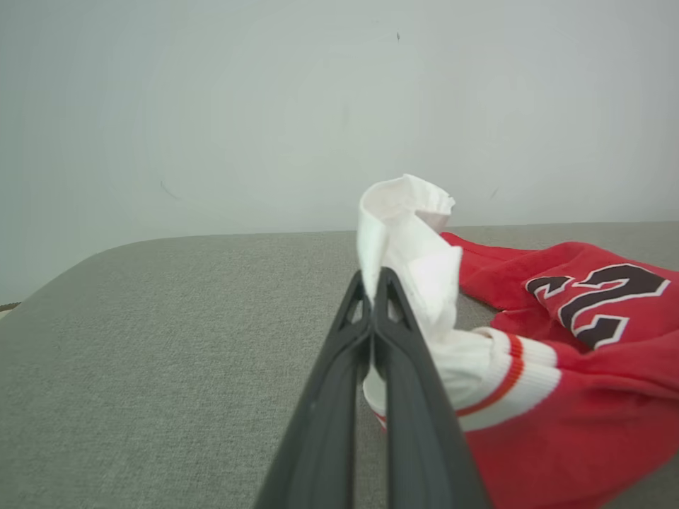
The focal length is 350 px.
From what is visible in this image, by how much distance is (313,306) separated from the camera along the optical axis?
287 millimetres

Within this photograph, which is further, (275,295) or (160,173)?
(160,173)

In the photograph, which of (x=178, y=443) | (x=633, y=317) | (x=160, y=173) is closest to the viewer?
(x=633, y=317)

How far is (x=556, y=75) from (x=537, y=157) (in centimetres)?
12.2

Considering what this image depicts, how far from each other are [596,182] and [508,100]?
0.226m

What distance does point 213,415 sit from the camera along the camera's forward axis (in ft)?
0.671

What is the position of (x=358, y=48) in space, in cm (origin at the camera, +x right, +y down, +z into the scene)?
(2.8, -29.5, 49.9)

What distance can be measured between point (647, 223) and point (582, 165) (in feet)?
0.544

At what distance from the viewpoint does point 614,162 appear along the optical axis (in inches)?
21.79

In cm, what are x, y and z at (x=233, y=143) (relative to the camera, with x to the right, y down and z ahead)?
(-16.5, -17.2, 55.3)

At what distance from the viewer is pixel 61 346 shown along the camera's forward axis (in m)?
0.275

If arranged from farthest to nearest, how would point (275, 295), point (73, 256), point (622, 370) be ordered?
point (73, 256)
point (275, 295)
point (622, 370)

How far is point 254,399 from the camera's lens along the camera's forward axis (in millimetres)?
212

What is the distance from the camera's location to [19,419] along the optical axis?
21.4 cm

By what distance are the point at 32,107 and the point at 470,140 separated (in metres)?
0.669

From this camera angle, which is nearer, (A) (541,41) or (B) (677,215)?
(A) (541,41)

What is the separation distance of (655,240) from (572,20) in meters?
0.342

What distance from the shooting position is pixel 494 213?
595mm

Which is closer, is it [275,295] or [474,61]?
[275,295]

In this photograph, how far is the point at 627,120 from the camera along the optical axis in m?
0.526

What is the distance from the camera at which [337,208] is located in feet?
1.950

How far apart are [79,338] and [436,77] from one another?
0.535 metres

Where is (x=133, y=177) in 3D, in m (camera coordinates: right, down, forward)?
(-0.330, -0.123, 0.575)
